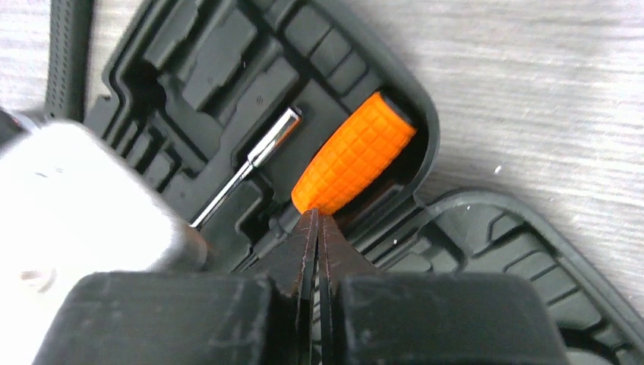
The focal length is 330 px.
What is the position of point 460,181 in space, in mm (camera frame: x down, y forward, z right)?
(-1, 158, 66)

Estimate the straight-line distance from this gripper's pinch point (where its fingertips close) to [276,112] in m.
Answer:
0.053

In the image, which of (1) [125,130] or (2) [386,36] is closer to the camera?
(2) [386,36]

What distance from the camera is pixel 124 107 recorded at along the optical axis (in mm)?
171

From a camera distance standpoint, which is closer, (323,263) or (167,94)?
(323,263)

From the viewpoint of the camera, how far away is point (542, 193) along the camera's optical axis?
14.8 cm

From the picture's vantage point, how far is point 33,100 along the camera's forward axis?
9.31 inches

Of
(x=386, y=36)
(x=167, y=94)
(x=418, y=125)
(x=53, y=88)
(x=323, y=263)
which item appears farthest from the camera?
(x=53, y=88)

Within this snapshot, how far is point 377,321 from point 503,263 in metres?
0.144

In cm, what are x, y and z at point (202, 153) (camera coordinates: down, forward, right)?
(-1.6, 17.6, -6.5)

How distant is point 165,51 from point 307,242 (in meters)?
0.124

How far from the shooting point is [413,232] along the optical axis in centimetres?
13.7

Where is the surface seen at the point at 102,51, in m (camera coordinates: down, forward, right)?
(-0.083, 0.205, -0.139)

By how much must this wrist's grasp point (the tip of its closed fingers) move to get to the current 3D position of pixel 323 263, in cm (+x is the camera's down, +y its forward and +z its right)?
(0.5, -5.9, 0.3)

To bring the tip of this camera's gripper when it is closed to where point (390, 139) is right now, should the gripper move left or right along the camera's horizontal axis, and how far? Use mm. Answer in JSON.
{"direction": "right", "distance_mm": 29}

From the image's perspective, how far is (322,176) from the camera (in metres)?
0.141

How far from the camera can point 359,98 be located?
14.6cm

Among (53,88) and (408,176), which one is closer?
(408,176)

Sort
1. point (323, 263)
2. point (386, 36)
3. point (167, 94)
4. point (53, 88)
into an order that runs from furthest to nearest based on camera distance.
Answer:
1. point (53, 88)
2. point (167, 94)
3. point (386, 36)
4. point (323, 263)

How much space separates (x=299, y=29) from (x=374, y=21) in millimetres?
35

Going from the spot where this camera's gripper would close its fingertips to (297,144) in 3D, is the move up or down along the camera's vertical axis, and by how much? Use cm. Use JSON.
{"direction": "up", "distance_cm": 3.6}

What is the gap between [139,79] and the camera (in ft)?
0.565

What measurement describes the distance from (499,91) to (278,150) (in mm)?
104

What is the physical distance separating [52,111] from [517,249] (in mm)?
282

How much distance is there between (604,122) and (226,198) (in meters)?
0.174

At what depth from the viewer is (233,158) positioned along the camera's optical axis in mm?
165

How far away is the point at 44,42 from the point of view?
21.8cm
